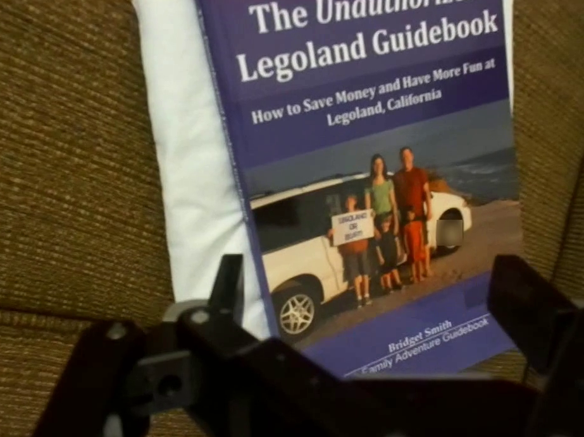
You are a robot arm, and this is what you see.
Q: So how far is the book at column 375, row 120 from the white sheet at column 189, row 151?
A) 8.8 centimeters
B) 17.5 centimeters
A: A
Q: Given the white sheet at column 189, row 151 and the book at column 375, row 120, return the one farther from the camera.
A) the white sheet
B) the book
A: B
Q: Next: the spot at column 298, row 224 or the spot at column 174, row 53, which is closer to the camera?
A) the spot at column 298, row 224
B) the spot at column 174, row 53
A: B
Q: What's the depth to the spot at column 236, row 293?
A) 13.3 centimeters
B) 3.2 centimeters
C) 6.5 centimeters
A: A
